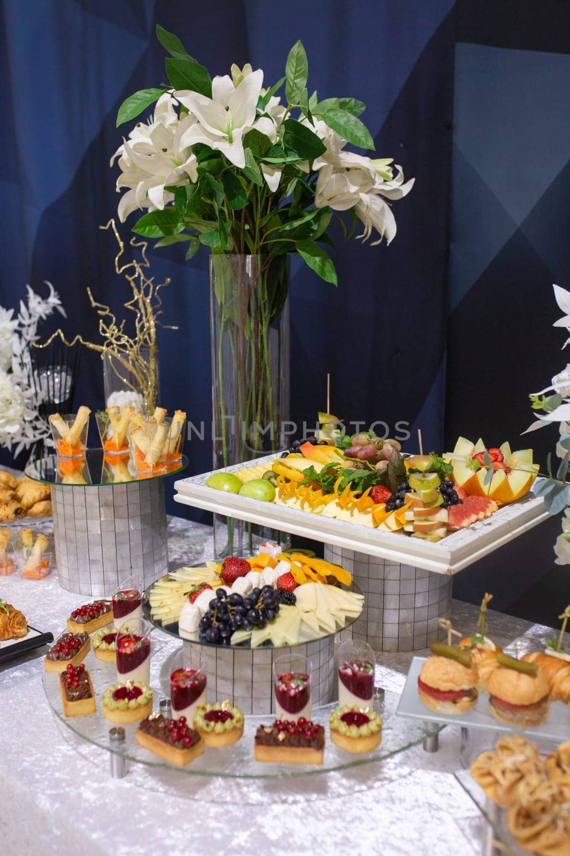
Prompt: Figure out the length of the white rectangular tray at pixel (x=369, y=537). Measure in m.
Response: 0.47 metres

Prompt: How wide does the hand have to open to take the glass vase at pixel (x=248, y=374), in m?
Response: 0.12 metres

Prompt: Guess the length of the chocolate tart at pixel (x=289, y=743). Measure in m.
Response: 0.08 metres

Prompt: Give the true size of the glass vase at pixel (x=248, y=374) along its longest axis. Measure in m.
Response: 0.46 metres

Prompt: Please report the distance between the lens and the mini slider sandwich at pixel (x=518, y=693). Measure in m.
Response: 1.28 metres

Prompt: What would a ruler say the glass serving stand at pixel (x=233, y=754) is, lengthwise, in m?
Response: 0.46 metres

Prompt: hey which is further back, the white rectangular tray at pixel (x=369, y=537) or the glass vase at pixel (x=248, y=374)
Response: The glass vase

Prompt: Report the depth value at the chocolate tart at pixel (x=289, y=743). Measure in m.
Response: 1.33 metres

